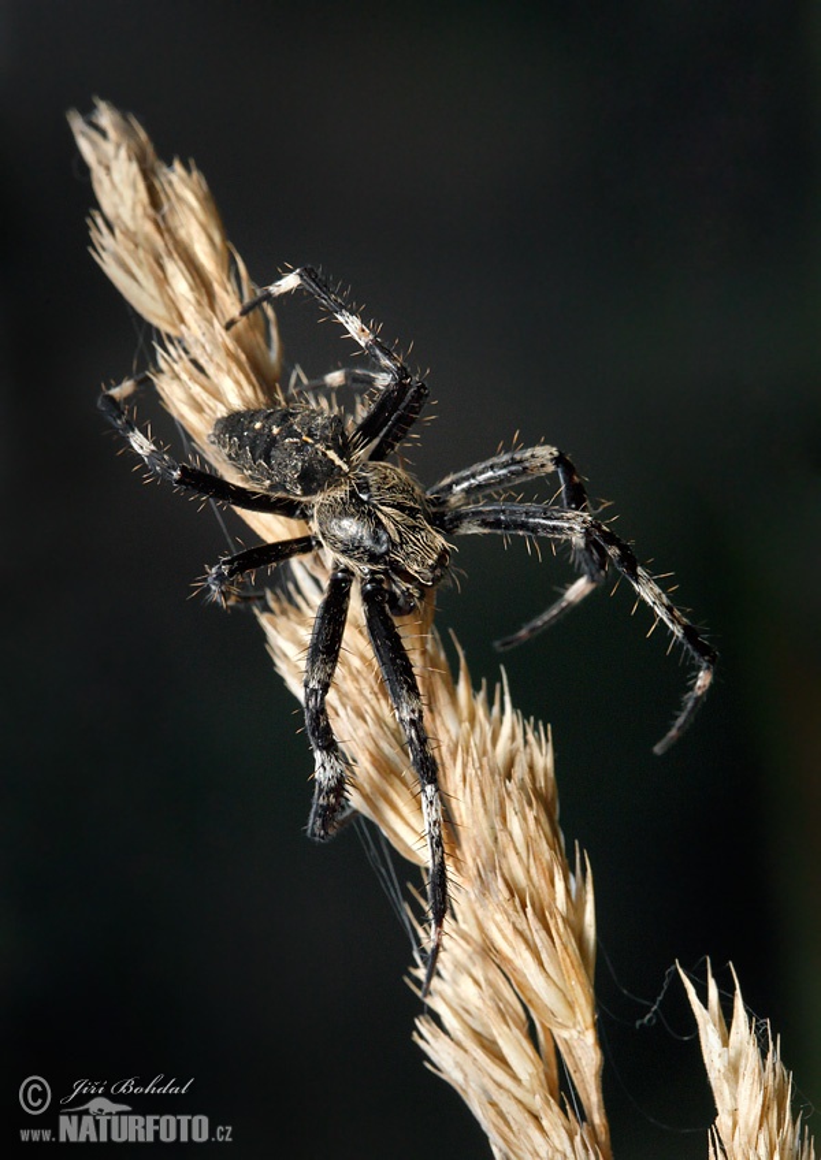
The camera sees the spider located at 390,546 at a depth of 42 millimeters.
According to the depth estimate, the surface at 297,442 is 42 millimeters from the camera.
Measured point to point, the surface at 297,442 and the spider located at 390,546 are 5 millimeters apart.
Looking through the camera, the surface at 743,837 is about 54 millimeters away.
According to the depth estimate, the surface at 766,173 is 56 millimeters from the camera.
